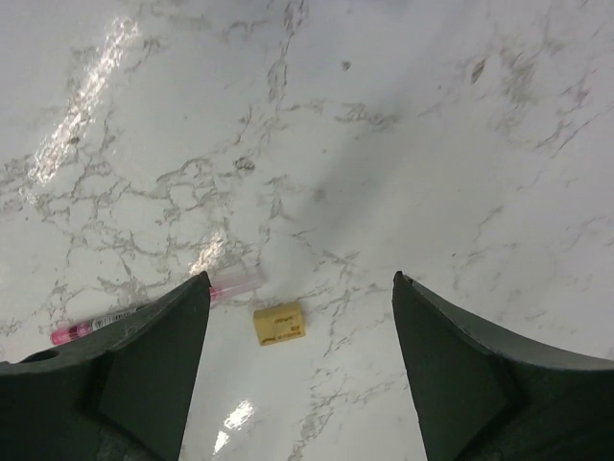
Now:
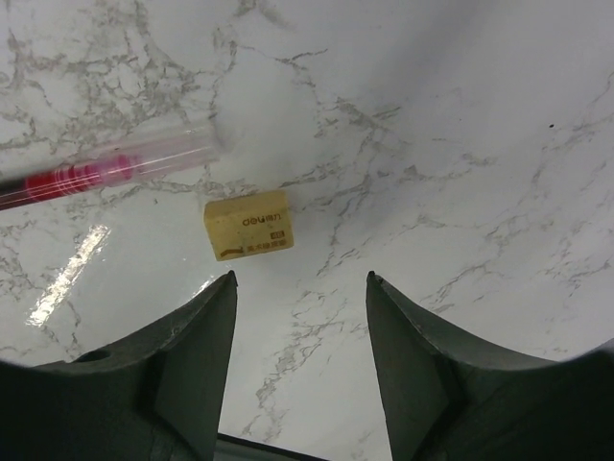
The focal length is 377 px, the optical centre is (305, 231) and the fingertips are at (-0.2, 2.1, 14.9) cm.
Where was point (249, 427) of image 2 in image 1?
out of view
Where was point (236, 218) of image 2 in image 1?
[271, 319]
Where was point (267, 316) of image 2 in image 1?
[292, 389]
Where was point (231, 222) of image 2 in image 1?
[268, 321]
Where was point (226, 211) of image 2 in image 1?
[265, 315]
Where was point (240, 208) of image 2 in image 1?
[273, 313]
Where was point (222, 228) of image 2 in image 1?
[263, 325]
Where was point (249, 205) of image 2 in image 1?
[278, 311]
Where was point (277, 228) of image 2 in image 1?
[295, 324]
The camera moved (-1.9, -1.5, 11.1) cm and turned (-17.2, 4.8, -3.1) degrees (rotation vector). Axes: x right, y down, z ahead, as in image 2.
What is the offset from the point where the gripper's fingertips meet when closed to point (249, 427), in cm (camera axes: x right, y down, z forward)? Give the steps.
In image 1: out of view, so can't triangulate
Estimated depth: about 26.1 cm
Right of the camera = (x - centre x) * depth / focal length = (249 - 305) * 26.1 / 377 = -3.9 cm
Down from the camera = (y - centre y) * depth / focal length = (427 - 231) * 26.1 / 377 = 13.6 cm
Offset = (right, down, depth) - fingertips = (-3.9, 13.6, 26.1) - (-0.2, 2.1, 14.9) = (-3.7, 11.5, 11.2) cm
Would the fingertips close on that exact spot? no
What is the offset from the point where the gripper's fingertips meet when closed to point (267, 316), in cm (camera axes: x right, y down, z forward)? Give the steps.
In image 1: (292, 389)
Lens distortion: small
Corrected for the turn = (292, 389) rotated by (17.2, -4.8, 3.1) degrees = (257, 266)
Shift in y = 266 - 316 = -50 px
Pixels from centre = 266 - 231 = 35 px
Depth = (focal length * move down - pixels from centre * move ahead) / shift = (377 * (-1.5) - 35 * 11.1) / (-50) = (-565.5 - 388.5) / (-50) = -954 / (-50) = 19.1 cm
Right of the camera = (x - centre x) * depth / focal length = (267 - 305) * 19.1 / 377 = -1.9 cm
Down from the camera = (y - centre y) * depth / focal length = (316 - 231) * 19.1 / 377 = 4.3 cm
Offset = (right, down, depth) - fingertips = (-1.9, 4.3, 19.1) - (-0.2, 2.1, 14.9) = (-1.7, 2.2, 4.2) cm
Would the fingertips close on that exact spot? no
